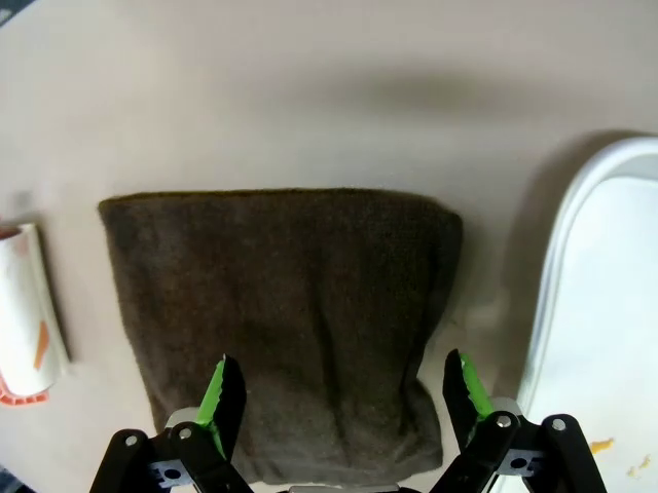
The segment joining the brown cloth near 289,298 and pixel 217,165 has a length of 6.8 centimeters.
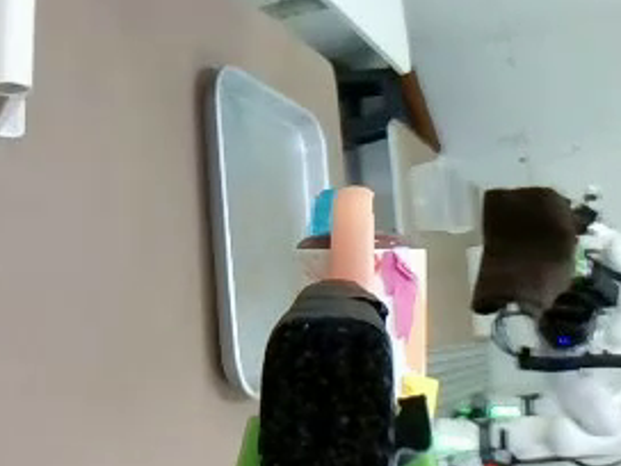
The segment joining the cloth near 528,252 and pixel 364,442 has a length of 82.8 centimeters.
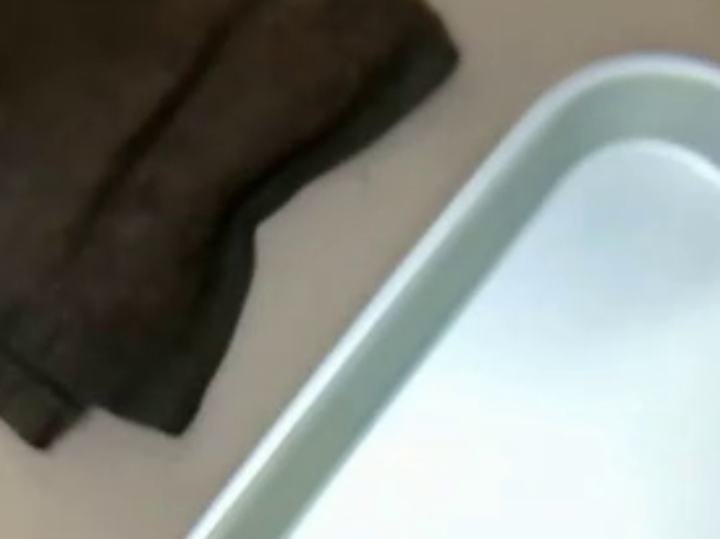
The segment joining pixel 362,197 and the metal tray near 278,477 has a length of 8.6 centimeters.
